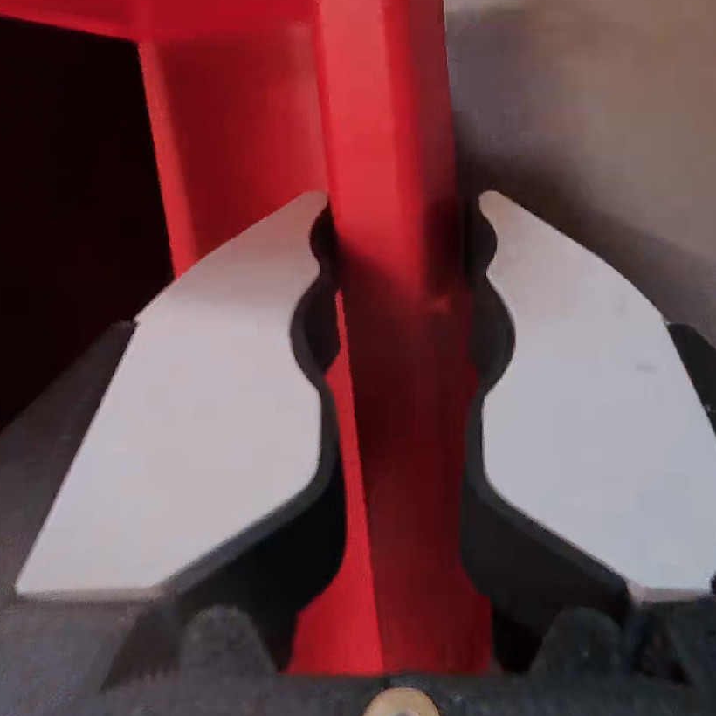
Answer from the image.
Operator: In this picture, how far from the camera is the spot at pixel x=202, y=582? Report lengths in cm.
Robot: The camera is 6.9 centimetres from the spot at pixel x=202, y=582.
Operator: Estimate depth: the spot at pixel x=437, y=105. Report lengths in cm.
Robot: Roughly 11.5 centimetres.
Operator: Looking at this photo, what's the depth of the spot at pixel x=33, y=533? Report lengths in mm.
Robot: 73 millimetres or so.
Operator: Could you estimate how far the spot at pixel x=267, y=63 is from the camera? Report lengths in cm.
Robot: The depth is 15.2 centimetres.
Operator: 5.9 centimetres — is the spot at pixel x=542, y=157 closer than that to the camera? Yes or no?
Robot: No.
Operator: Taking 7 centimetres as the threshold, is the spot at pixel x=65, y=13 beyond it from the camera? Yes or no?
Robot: Yes.
